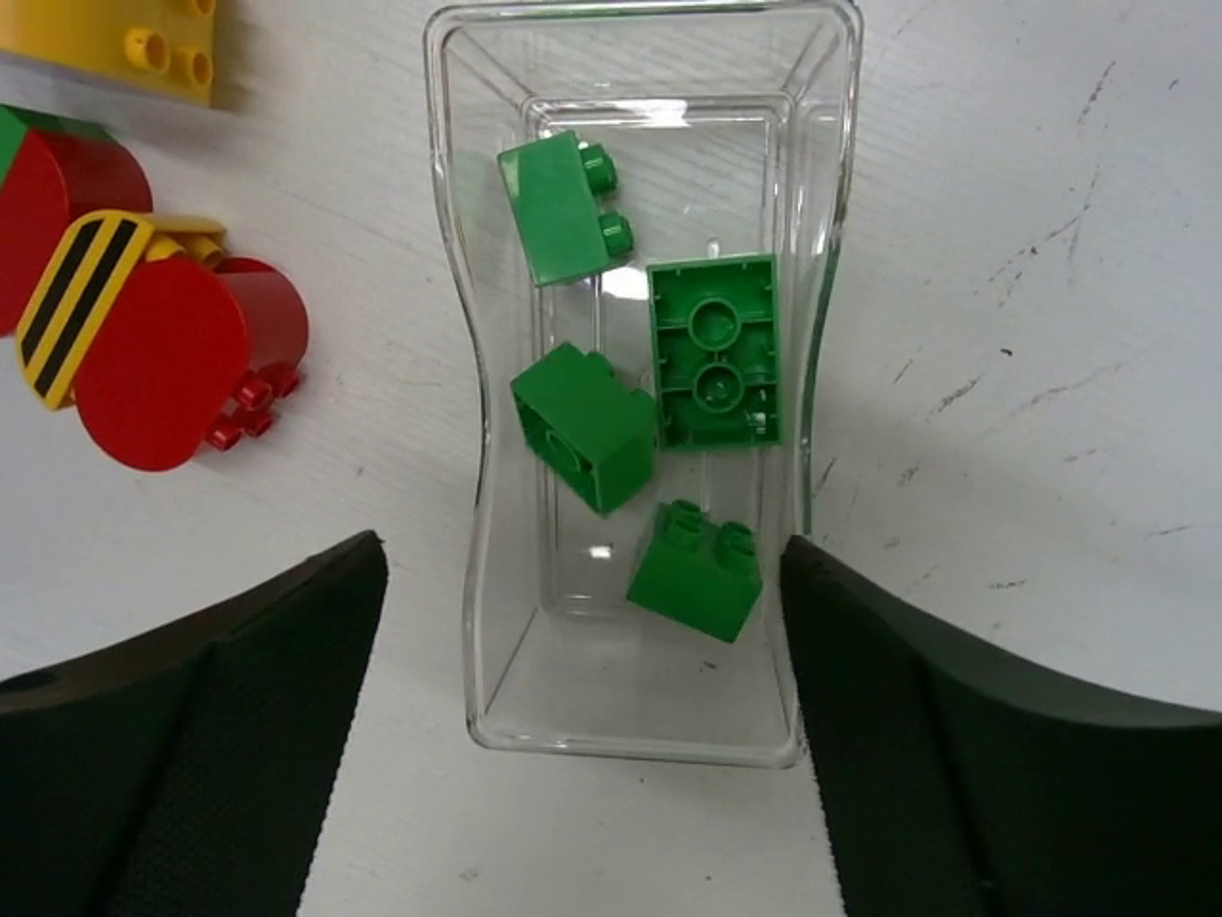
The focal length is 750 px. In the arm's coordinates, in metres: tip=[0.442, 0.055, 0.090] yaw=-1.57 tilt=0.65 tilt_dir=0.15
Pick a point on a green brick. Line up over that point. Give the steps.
Green brick: pixel (587, 425)
Going straight down, the gripper lands at: (603, 498)
Offset right in the picture ~ -0.004 m
Offset up in the picture ~ 0.019 m
Picture right, in the arm's axes = (cos(yaw), sin(yaw)) = (cos(-1.57), sin(-1.57)) = (0.001, -1.000)
Picture up, in the arm's axes = (-sin(yaw), cos(yaw)) = (1.000, 0.001)
Move = offset right * picture right + offset up * picture up = -0.004 * (0.001, -1.000) + 0.019 * (1.000, 0.001) = (0.019, 0.004) m
Target = tip + move = (0.442, 0.055) + (0.019, 0.004) = (0.461, 0.059) m
Length of the move = sqrt(0.019**2 + 0.004**2) = 0.019 m
Already lined up (within 0.02 m)? 0.019 < 0.02, so yes
